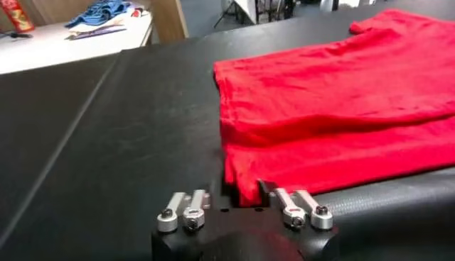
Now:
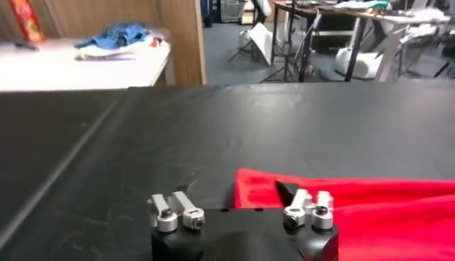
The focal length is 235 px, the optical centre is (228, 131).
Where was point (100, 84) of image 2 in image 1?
[96, 54]
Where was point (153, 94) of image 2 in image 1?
[143, 53]
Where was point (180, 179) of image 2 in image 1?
[172, 100]
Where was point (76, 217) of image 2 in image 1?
[103, 130]
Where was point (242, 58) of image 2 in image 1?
[227, 21]
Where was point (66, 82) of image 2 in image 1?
[67, 57]
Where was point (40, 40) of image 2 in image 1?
[31, 28]
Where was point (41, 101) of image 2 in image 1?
[52, 72]
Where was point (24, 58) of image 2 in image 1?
[20, 46]
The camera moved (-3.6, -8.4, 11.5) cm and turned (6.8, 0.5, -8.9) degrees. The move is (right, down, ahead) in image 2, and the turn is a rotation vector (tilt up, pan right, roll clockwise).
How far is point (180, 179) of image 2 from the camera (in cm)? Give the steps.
In image 1: (172, 100)
Lens distortion: small
Corrected for the turn = (172, 100) rotated by (-6.8, -0.5, 8.9) degrees = (174, 120)
Disparity in y = 120 - 179 = -59 px
Pixels from centre = 120 - 131 = -11 px
Depth = (focal length * move down - pixels from centre * move ahead) / disparity = (235 * (-8.4) - (-11) * 11.5) / (-59) = (-1974 - (-126.5)) / (-59) = -1847.5 / (-59) = 31.3 cm
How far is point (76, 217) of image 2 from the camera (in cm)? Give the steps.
In image 1: (103, 130)
Lens distortion: small
Corrected for the turn = (103, 130) rotated by (-6.8, -0.5, 8.9) degrees = (100, 138)
Disparity in y = 138 - 217 = -79 px
Pixels from centre = 138 - 131 = 7 px
Depth = (focal length * move down - pixels from centre * move ahead) / disparity = (235 * (-8.4) - 7 * 11.5) / (-79) = (-1974 - 80.5) / (-79) = -2054.5 / (-79) = 26.0 cm
